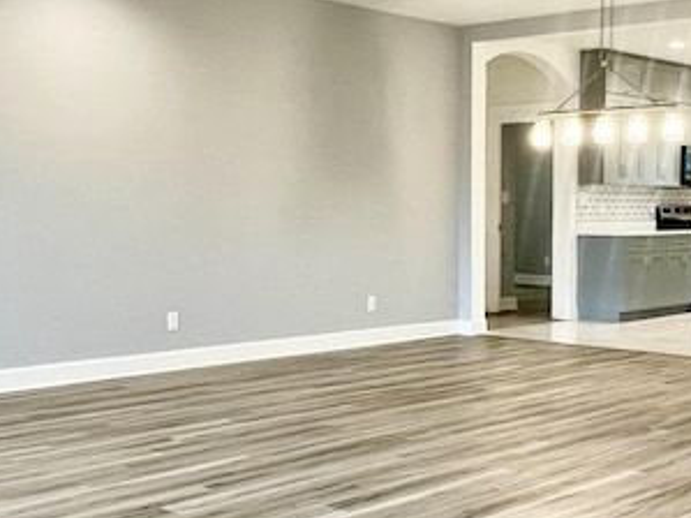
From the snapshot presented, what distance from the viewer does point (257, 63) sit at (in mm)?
8304

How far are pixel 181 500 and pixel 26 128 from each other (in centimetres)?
360

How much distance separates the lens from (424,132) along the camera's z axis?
31.0 ft

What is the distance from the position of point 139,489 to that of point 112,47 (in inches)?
153

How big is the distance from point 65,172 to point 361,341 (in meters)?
2.86

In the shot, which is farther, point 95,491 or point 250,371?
point 250,371

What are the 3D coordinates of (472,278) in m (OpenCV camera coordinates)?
(1.17, 0.18, 9.71)

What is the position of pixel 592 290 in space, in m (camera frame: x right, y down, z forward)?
(2.52, 0.31, 10.58)

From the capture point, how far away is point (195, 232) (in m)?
7.97

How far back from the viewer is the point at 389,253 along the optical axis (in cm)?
921

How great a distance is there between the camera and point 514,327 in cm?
1013

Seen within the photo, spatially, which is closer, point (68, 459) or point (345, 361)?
point (68, 459)

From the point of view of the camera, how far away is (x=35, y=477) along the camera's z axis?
15.7ft

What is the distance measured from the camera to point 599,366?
7.65 metres

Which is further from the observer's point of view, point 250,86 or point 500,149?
point 500,149

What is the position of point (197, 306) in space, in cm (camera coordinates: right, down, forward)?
(-107, 36, 799)

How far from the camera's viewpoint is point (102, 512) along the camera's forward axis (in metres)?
4.20

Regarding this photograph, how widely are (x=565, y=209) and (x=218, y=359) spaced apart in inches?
168

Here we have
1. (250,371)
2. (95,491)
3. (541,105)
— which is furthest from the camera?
(541,105)

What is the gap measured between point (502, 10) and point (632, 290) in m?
3.28

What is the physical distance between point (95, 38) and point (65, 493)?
152 inches

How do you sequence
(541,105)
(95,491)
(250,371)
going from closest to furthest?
(95,491)
(250,371)
(541,105)

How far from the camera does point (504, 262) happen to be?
12296 mm
